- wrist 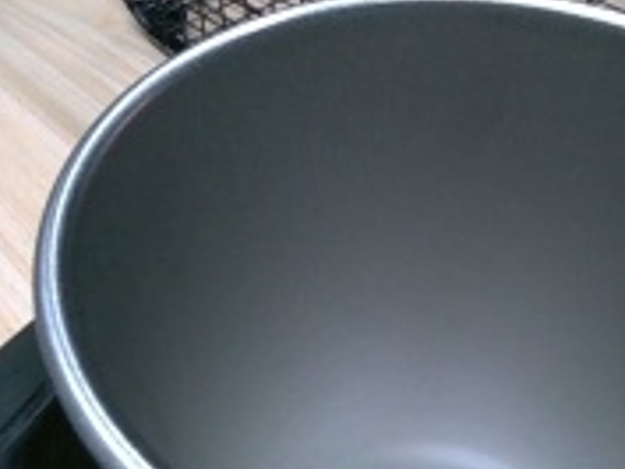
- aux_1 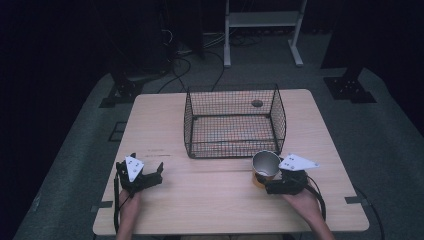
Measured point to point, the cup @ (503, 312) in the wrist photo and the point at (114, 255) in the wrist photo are 6.2cm apart.
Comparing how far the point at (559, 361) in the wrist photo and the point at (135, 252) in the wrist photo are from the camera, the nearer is the point at (135, 252) in the wrist photo.
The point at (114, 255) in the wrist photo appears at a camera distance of 7.7cm.
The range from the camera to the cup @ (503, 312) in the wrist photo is 11.5cm.
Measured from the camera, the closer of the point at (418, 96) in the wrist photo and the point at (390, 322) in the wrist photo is the point at (418, 96) in the wrist photo.
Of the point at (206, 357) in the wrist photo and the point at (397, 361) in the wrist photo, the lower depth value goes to the point at (206, 357) in the wrist photo.
